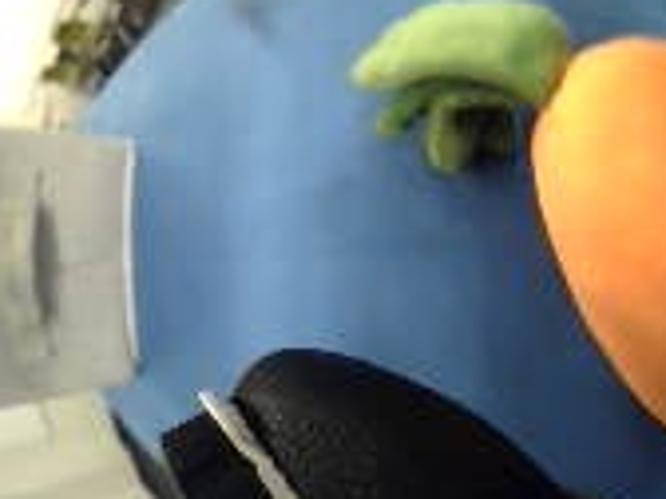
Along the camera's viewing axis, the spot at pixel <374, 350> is 12.1 centimetres out.
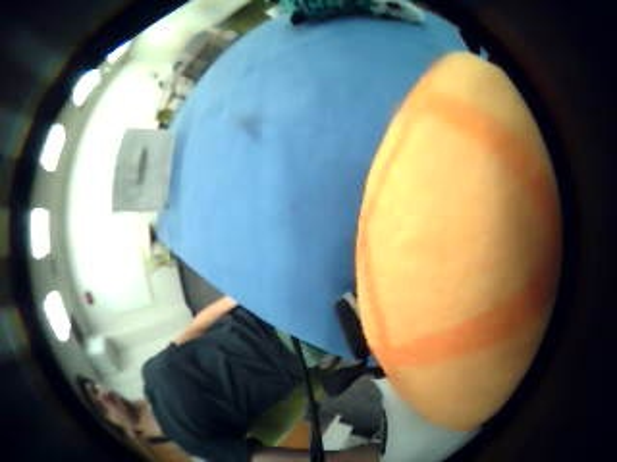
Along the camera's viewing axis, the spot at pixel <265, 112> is 9.5 centimetres out.
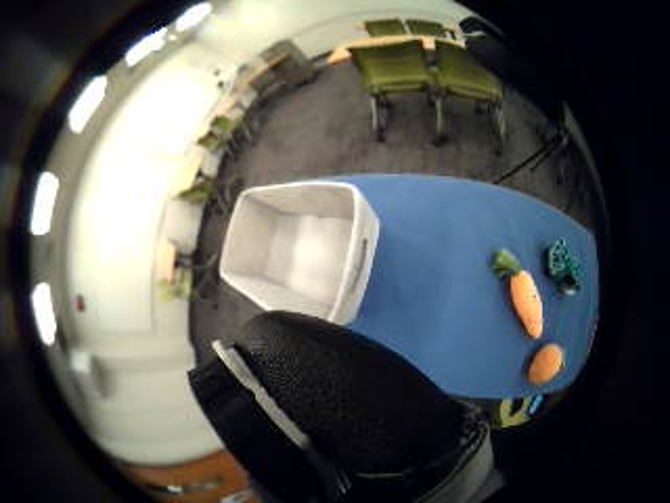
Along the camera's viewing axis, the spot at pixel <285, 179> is 168.3 centimetres out.
